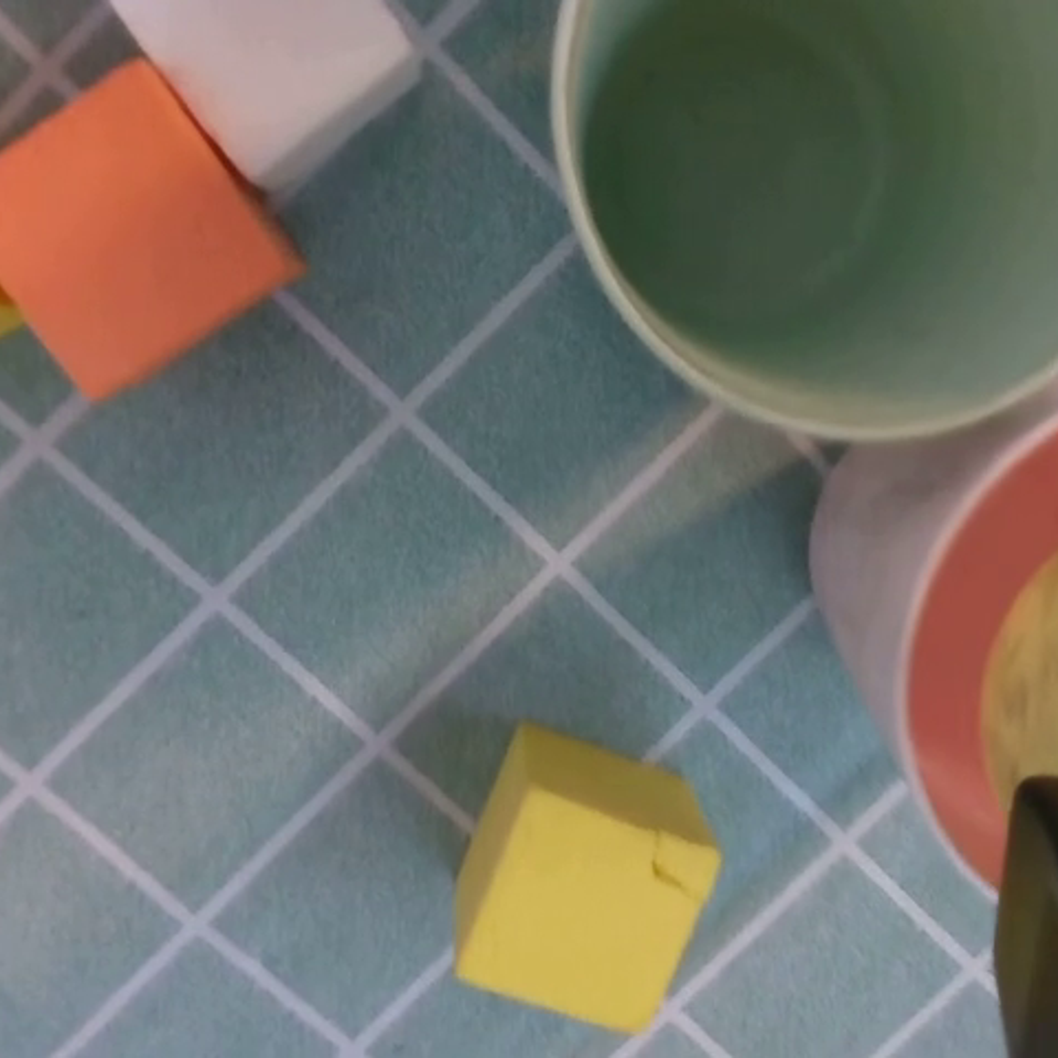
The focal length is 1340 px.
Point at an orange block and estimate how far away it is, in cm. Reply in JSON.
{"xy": [113, 221], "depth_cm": 19.4}
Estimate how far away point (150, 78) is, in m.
0.192
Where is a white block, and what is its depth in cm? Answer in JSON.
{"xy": [281, 78], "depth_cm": 20.1}
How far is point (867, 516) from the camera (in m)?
0.200
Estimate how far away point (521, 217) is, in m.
0.236
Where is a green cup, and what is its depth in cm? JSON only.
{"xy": [862, 210], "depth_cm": 23.7}
